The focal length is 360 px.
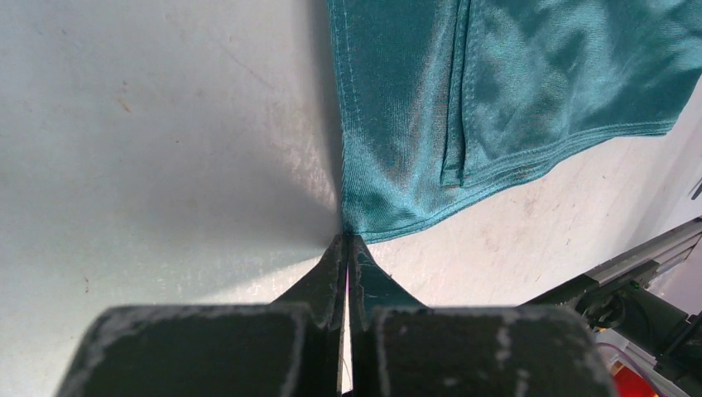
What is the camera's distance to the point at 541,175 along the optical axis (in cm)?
20.9

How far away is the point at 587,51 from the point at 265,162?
177mm

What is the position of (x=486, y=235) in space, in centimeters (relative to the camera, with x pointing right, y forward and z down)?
(8.2, 21.7, 2.1)

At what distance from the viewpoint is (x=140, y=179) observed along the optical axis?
0.325ft

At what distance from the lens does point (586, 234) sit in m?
0.311

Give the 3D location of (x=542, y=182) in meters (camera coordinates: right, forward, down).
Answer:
(0.121, 0.225, -0.011)

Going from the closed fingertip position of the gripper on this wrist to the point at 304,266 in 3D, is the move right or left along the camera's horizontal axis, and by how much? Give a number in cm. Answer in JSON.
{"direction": "left", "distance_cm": 1.9}

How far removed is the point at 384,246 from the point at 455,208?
4.4 cm

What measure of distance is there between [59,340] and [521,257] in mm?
262

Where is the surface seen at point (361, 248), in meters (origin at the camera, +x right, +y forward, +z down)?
(0.003, 0.121, 0.016)

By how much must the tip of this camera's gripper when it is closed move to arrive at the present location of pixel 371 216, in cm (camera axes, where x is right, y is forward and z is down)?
(0.9, 0.2, -1.1)

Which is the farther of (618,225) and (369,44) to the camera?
(618,225)

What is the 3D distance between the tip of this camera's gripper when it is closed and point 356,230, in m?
0.006

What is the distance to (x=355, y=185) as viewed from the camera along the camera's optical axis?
139mm

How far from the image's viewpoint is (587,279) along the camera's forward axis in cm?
37.3

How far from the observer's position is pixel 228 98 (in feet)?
0.335

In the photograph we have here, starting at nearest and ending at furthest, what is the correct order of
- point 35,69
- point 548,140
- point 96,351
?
1. point 96,351
2. point 35,69
3. point 548,140

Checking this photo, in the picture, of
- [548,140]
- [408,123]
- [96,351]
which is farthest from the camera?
[548,140]

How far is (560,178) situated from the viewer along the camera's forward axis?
0.236 meters

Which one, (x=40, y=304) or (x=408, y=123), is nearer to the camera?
(x=40, y=304)

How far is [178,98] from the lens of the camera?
9.5cm

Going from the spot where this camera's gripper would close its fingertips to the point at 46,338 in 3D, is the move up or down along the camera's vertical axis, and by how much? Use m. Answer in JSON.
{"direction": "down", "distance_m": 0.024}

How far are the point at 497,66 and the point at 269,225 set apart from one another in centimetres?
11.8

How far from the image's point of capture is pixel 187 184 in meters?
0.107

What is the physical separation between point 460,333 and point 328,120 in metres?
0.100

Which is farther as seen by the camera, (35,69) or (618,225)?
(618,225)

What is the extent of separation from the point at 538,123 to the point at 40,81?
0.200 metres
